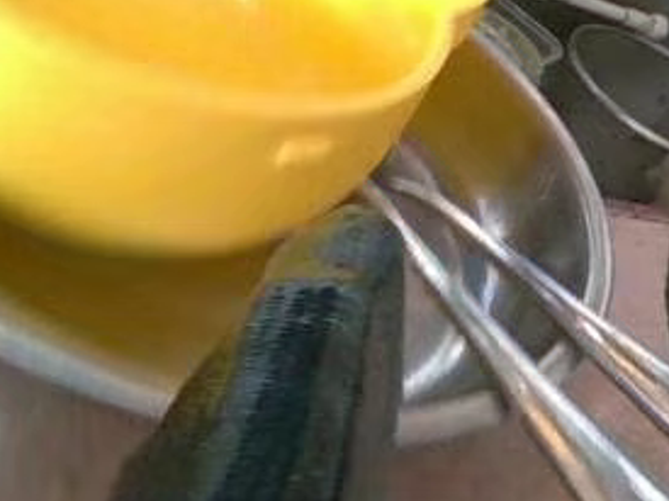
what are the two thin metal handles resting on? the rim of the metal basin
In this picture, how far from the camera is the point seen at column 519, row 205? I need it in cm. 23.1 cm.
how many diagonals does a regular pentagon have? five
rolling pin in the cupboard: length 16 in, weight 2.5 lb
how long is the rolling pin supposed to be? the rolling pin is listed as 16 in long.
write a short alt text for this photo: a close-up of a yellow bowl held over a shiny metal basin with metal handles sticking out of it.
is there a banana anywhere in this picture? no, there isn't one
